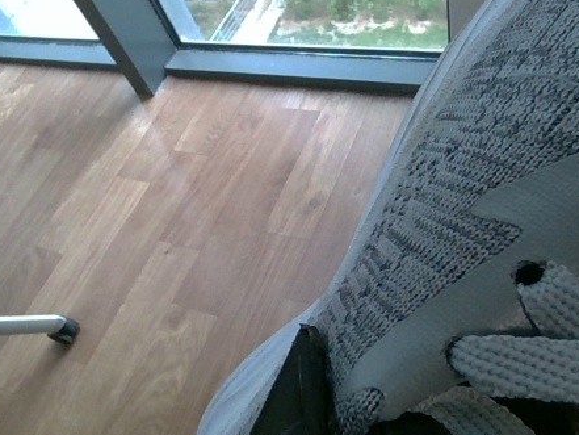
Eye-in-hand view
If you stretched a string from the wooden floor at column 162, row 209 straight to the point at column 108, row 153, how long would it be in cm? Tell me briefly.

Around 27.9 cm, point to point.

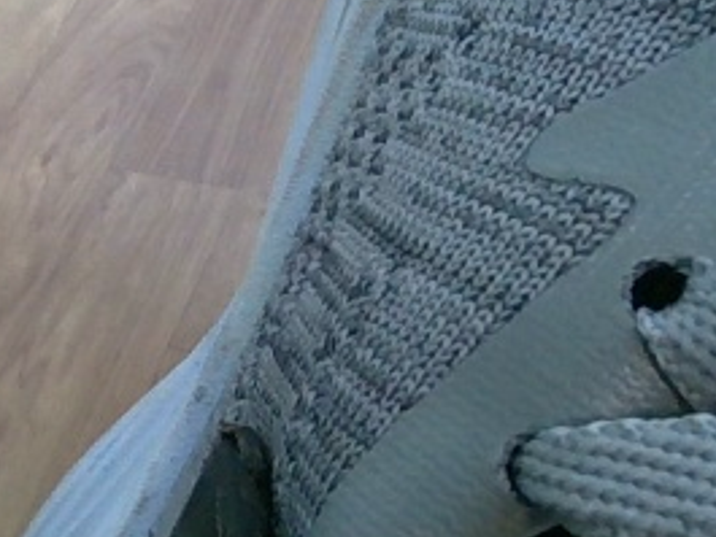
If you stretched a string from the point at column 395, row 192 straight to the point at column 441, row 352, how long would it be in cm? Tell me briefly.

Around 1.5 cm, point to point.

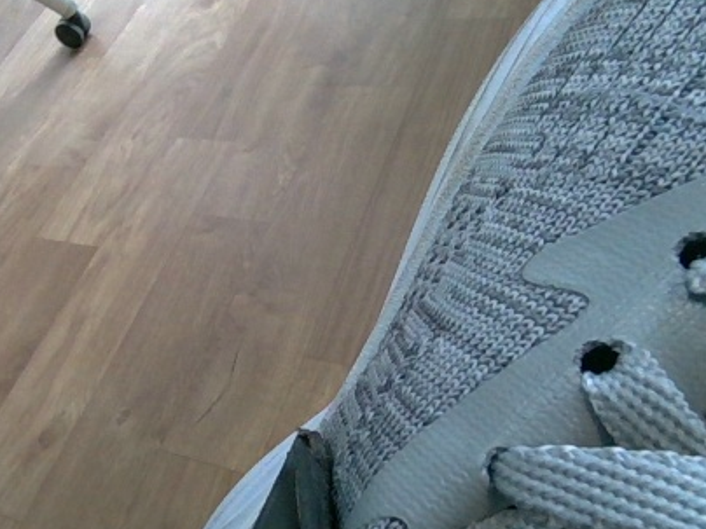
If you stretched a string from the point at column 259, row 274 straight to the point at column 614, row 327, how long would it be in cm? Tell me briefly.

Around 66.4 cm, point to point.

